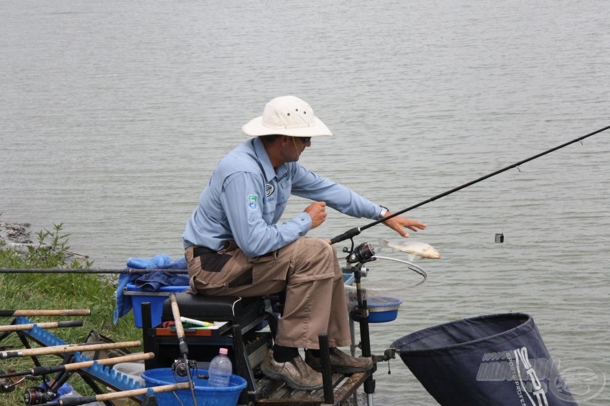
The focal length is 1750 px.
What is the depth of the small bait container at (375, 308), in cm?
872.7
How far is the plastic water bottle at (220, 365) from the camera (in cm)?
691.8
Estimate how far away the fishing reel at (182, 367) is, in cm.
650.0
